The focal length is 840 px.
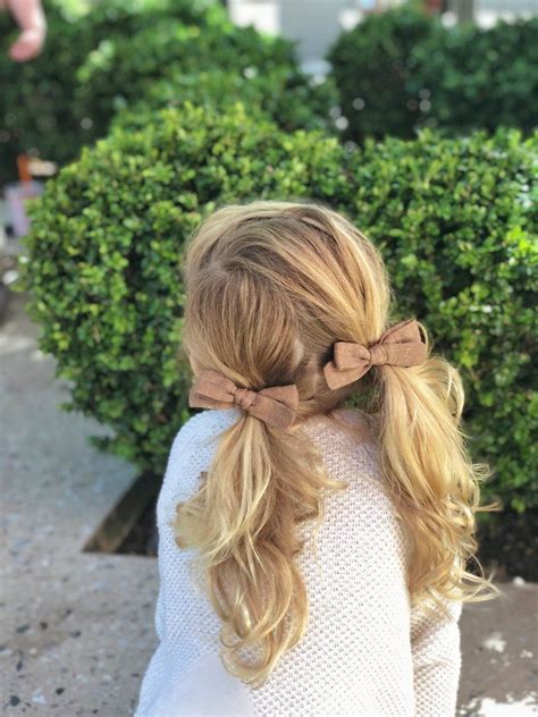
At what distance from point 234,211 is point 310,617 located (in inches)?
34.3

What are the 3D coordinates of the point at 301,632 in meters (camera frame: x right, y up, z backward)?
(0.06, -0.52, -1.58)

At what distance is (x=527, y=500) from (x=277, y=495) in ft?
4.47

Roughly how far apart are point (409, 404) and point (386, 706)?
1.97 feet

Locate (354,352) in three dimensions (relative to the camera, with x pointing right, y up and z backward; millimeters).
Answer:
(169, 12, -1659)

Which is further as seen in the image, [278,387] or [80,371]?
[80,371]

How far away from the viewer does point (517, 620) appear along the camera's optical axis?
2.54 meters

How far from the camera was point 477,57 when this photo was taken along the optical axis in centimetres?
460

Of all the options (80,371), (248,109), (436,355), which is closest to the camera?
(436,355)

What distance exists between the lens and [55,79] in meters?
5.88

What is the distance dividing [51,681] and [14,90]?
4689 mm

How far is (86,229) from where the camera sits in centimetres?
257

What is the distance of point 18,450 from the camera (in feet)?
12.0

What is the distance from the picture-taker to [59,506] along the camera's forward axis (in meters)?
3.22

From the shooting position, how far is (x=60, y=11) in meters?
6.04

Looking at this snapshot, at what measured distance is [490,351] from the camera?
2.43 metres

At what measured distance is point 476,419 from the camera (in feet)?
8.27

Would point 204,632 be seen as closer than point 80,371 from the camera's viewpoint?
Yes

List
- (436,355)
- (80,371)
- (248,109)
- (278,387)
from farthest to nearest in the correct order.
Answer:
(248,109)
(80,371)
(436,355)
(278,387)

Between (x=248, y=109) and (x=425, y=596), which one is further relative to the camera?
(x=248, y=109)

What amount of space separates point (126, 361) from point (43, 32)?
3.88 metres

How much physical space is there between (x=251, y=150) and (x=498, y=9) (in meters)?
12.4

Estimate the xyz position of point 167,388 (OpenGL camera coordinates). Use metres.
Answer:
(-0.32, -0.09, -2.65)
